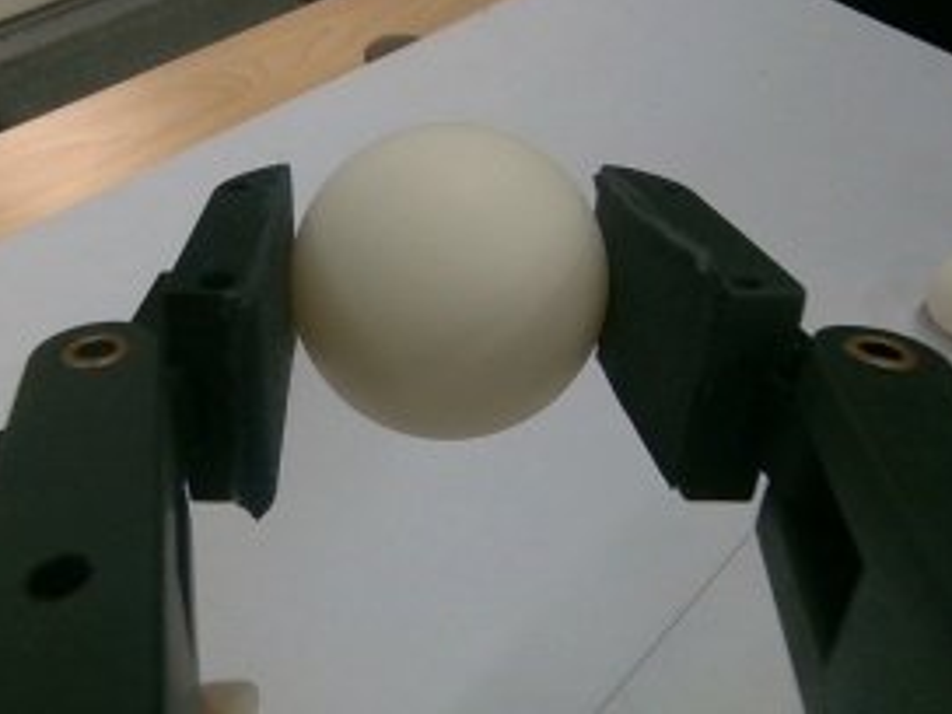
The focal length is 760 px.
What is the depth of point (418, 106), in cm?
41.5
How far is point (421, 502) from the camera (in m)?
0.268
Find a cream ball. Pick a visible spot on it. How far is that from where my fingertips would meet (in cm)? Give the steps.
Where the fingertips would meet: pixel (428, 261), depth: about 10.8 cm
Cream ball: pixel (449, 281), depth: about 9.6 cm
Forward = object depth - fingertip depth = 9.6 - 10.8 = -1.2 cm
Right of the fingertips: about 0.2 cm
Down from the fingertips: about 0.3 cm
Straight-line distance = sqrt(forward^2 + right^2 + down^2) = sqrt((-1.2)^2 + 0.2^2 + 0.3^2) = 1.3 cm
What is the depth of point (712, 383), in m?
0.084
